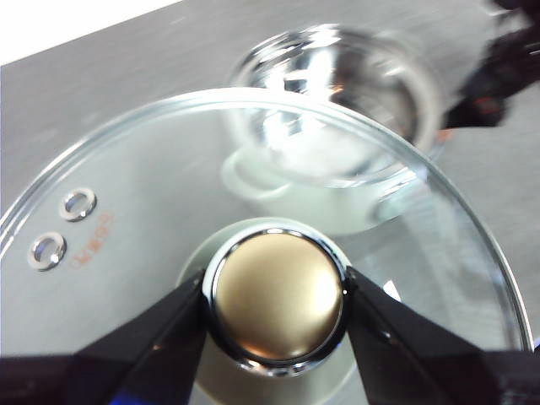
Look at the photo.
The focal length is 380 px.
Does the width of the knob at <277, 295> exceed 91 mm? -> No
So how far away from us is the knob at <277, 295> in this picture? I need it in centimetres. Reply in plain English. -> From the viewpoint of this photo, the knob at <277, 295> is 10.6 cm away.
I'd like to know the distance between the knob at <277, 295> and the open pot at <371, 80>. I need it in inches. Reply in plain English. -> The open pot at <371, 80> lies at a distance from the knob at <277, 295> of about 18.0 in.
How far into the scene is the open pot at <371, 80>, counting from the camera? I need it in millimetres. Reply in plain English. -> Along the camera's viewing axis, the open pot at <371, 80> is 505 mm out.
